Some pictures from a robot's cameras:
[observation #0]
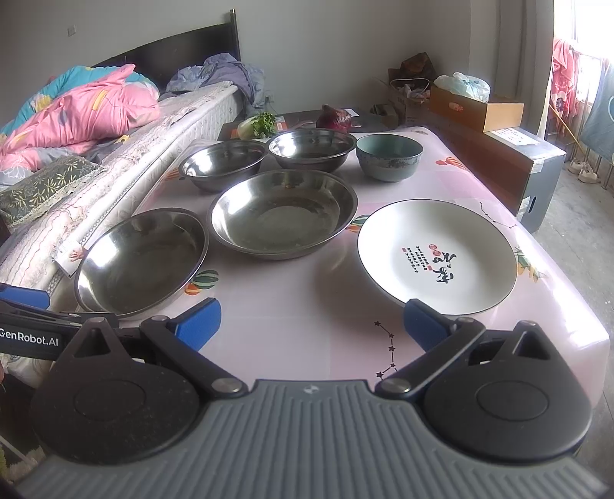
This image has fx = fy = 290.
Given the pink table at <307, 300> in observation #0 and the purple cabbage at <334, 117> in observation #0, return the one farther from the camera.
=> The purple cabbage.
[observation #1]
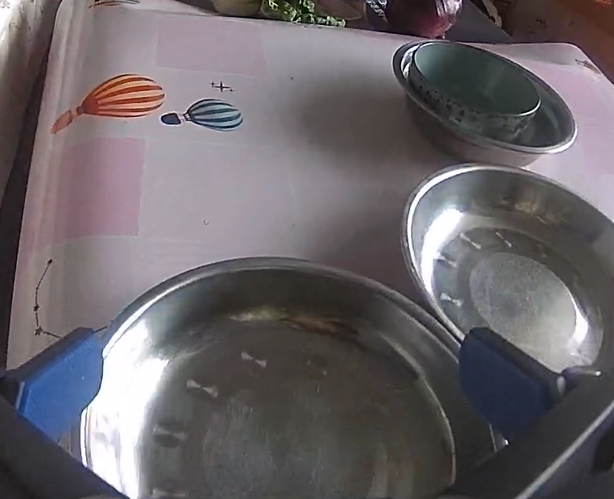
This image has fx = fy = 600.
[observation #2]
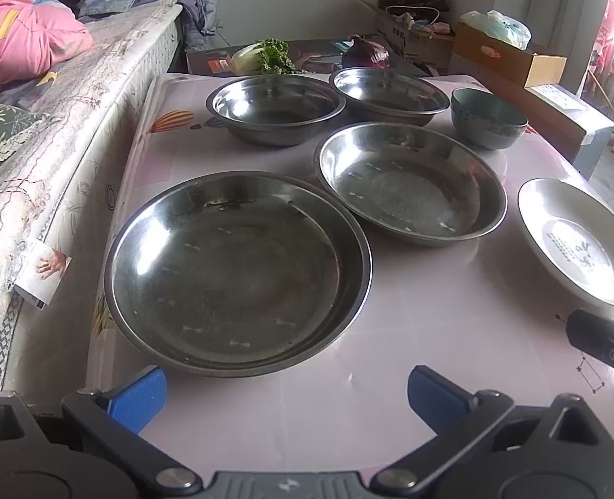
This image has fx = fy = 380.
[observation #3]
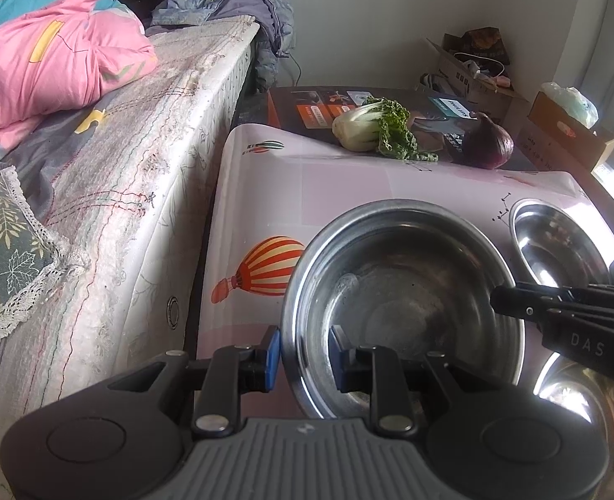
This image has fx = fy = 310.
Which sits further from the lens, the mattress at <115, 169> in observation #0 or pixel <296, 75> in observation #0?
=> Pixel <296, 75> in observation #0.
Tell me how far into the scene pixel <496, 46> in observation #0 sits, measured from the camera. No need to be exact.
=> 108 centimeters.
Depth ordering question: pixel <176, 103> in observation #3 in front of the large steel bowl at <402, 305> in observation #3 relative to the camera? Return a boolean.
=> False
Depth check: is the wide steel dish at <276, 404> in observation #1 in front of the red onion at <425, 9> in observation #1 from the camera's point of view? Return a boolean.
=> True
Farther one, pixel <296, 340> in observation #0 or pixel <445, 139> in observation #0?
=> Pixel <445, 139> in observation #0.
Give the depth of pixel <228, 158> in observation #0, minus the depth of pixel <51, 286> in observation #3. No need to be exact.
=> 36 centimeters.
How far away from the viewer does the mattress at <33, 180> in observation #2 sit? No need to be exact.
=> 30 centimeters.
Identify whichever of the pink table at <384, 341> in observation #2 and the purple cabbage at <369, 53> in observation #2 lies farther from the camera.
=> The purple cabbage.
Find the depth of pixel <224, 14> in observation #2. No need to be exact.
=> 164 centimeters.
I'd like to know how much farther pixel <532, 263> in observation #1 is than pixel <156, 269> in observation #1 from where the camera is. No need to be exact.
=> 7 centimeters.
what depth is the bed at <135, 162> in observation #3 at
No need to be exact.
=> 28 centimeters.
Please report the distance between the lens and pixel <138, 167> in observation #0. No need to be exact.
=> 61 centimeters.
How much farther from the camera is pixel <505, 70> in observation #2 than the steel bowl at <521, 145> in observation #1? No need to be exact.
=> 52 centimeters.
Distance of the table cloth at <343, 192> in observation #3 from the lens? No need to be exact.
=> 33 centimeters.
